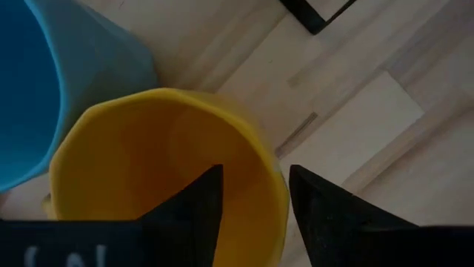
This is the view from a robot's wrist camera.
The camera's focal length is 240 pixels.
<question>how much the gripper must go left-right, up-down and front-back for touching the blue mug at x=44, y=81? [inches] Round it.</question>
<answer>left by 5, then up by 1, then forward by 2</answer>
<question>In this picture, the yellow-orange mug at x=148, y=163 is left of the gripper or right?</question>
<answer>left</answer>
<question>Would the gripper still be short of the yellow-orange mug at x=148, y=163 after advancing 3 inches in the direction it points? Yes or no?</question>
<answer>No</answer>
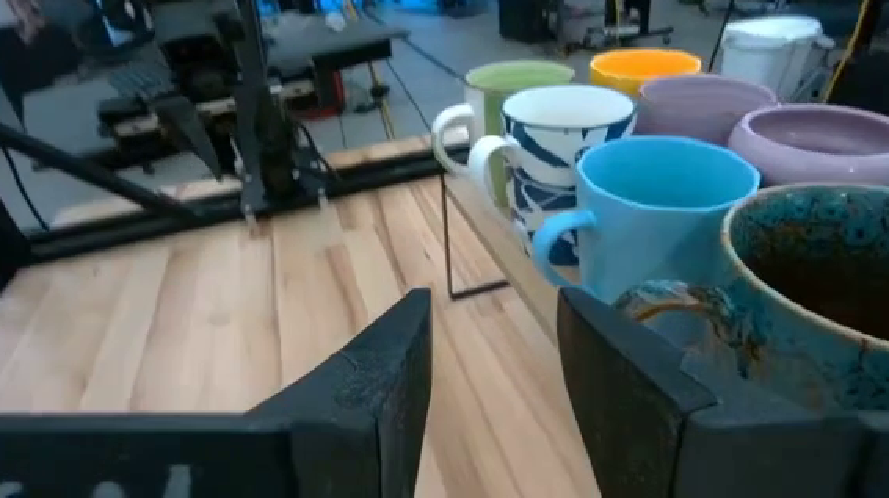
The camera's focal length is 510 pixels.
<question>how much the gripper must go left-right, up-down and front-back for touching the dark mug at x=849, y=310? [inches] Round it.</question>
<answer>right by 6, then down by 2, then forward by 4</answer>
